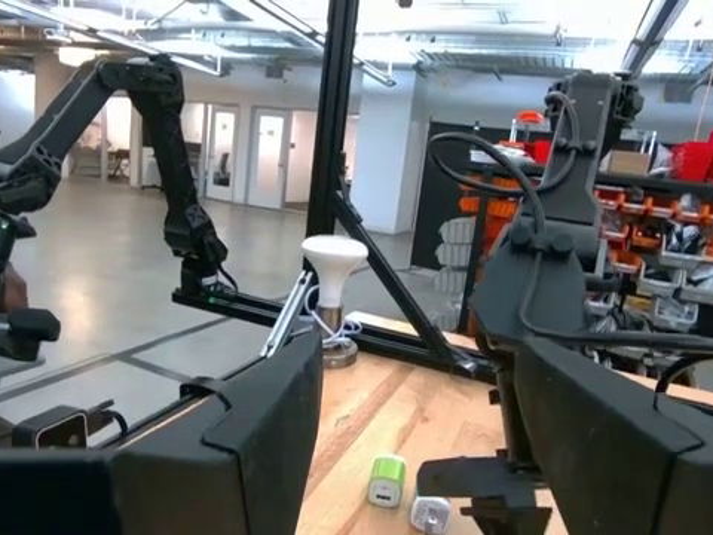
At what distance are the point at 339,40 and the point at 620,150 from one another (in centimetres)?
178.1

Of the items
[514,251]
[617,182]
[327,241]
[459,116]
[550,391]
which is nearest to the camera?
[550,391]

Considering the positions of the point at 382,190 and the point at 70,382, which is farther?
the point at 382,190

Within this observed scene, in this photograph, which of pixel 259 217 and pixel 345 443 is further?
pixel 259 217

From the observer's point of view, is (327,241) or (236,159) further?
(236,159)

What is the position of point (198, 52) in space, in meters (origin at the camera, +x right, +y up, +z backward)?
(-1.679, 2.285, -5.150)

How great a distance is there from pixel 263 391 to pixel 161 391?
2373 millimetres

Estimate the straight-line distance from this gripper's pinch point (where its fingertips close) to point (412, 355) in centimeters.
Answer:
61.7

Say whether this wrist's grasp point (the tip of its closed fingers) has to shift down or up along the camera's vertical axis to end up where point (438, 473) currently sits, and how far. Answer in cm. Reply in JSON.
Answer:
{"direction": "down", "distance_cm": 10.5}

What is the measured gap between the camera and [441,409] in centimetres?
58.2

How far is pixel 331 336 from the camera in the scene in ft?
2.242

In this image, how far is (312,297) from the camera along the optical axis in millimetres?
722

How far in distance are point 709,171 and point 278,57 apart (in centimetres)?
433.2

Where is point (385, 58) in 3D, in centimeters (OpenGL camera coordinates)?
(31.9, 226.8, -521.3)

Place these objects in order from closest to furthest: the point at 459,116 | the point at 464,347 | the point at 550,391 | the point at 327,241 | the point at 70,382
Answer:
the point at 550,391 → the point at 327,241 → the point at 464,347 → the point at 70,382 → the point at 459,116

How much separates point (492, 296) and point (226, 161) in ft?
17.781

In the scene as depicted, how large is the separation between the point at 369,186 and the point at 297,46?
65.07 inches

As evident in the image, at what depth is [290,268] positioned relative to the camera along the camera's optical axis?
12.261 feet

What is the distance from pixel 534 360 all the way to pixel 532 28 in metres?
5.103

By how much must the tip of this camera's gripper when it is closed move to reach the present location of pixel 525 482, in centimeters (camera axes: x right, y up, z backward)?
(8.8, -11.0, -17.6)

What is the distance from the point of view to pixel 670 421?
63 mm

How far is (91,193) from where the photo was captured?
17.763 feet

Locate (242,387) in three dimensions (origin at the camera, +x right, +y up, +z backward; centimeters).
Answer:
(-1.8, -1.9, -7.7)

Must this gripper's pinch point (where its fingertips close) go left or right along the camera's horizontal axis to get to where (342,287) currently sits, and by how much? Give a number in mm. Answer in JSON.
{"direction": "left", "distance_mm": 33}

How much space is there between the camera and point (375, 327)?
0.776 metres

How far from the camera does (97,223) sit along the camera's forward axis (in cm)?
546.2

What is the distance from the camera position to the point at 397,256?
189.78 inches
